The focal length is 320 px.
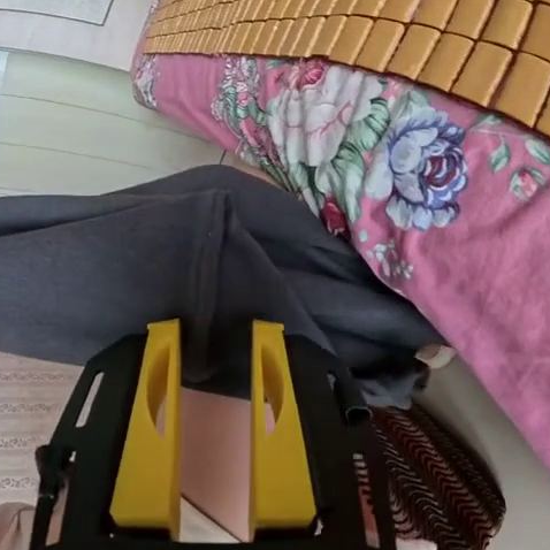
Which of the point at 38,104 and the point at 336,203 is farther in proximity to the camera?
the point at 38,104

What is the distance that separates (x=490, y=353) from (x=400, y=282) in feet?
0.213

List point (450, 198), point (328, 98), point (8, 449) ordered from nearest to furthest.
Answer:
point (450, 198) < point (328, 98) < point (8, 449)

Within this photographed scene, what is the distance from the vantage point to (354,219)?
197 mm

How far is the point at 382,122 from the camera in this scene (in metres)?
0.177

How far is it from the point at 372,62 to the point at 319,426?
0.677 ft

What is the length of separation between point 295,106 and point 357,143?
71mm

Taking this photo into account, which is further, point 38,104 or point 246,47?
point 38,104

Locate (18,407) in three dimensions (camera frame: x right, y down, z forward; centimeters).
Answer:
(-83.6, 42.3, 77.3)

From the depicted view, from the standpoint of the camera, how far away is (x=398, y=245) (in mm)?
178

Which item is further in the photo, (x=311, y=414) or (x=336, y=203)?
(x=336, y=203)

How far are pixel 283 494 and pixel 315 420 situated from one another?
2.2cm

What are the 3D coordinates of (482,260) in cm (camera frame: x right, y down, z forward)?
(9.8, -0.9, 13.8)

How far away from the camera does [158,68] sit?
1.763 ft

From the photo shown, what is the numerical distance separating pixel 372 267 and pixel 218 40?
0.342m

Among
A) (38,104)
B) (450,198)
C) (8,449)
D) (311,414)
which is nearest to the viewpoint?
(311,414)

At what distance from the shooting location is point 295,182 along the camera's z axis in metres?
0.243

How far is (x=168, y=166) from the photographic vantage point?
44.61 inches

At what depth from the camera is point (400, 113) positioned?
16.8 centimetres

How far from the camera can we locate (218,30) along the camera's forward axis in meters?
0.350

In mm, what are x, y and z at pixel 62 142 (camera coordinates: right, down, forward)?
(-686, -478, 892)

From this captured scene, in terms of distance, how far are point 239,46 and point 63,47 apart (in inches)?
28.66

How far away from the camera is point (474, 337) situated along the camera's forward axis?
0.147 meters
